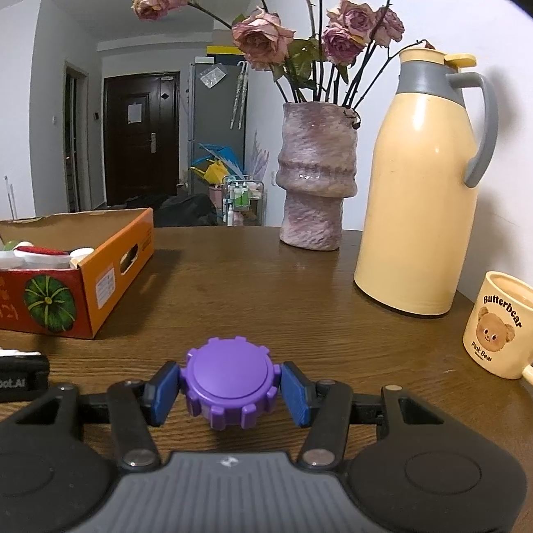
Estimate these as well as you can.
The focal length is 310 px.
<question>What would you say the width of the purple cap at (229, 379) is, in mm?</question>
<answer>I'd put it at 44 mm.</answer>
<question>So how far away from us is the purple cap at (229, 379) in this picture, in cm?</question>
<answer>Maybe 13.3 cm.</answer>
